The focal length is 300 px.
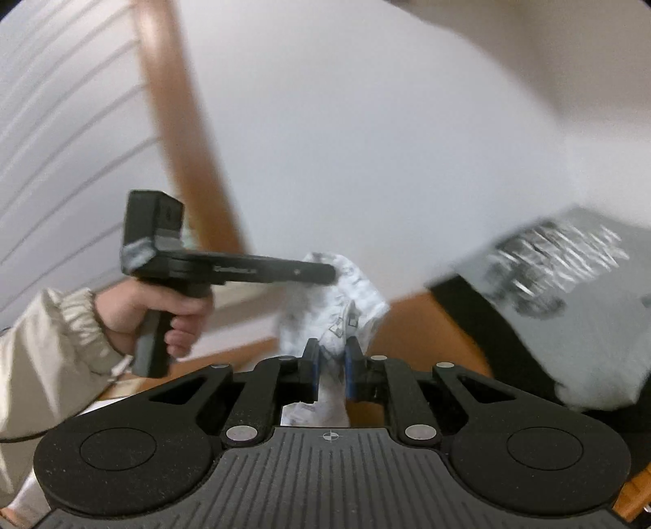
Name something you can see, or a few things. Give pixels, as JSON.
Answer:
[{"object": "white patterned garment", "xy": [338, 293]}]

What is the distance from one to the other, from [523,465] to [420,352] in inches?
11.83

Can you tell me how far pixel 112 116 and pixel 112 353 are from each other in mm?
445

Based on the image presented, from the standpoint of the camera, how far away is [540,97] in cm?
37.0

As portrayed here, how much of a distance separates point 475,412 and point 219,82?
19.42 inches

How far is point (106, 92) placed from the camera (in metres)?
0.37

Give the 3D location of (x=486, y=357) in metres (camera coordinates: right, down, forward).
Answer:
(0.155, 0.083, 0.272)

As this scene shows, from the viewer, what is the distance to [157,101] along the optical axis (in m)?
0.37

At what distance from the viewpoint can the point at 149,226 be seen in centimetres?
21.9

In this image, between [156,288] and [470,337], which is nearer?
[156,288]

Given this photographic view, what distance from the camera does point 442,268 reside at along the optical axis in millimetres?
461

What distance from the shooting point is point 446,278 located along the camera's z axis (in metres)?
0.45

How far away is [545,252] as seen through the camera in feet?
1.06

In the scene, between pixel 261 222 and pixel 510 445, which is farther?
pixel 261 222

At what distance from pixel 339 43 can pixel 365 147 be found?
17.5cm

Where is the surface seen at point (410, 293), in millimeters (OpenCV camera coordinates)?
(122, 28, 471)

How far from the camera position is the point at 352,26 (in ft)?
1.15

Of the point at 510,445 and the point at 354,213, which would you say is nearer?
the point at 510,445
